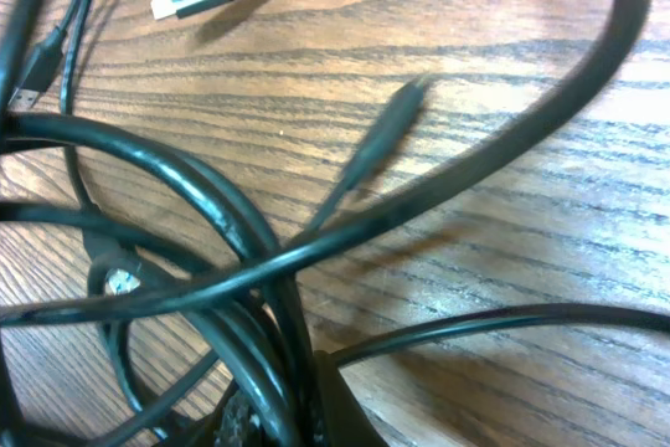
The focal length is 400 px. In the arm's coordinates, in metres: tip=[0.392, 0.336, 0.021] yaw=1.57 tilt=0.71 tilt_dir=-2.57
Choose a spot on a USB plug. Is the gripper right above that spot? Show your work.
USB plug: pixel (44, 62)
Where the gripper would land: (341, 350)
Offset right in the image ≈ -0.161 m
Offset up in the image ≈ 0.131 m
Image right, in the arm's axes = (cos(yaw), sin(yaw)) = (cos(1.57), sin(1.57)) = (0.001, 1.000)
Image up, in the arm's axes = (-sin(yaw), cos(yaw)) = (-1.000, 0.001)
Move = offset right · image right + offset up · image up = -0.161 · (0.001, 1.000) + 0.131 · (-1.000, 0.001) = (-0.131, -0.161) m
Target = tip + move = (0.392, 0.336) + (-0.131, -0.161) = (0.261, 0.175) m
Length of the move = √((-0.131)² + (-0.161)²) = 0.208 m
Lined up (within 0.02 m)? 0.208 ≥ 0.02, so no
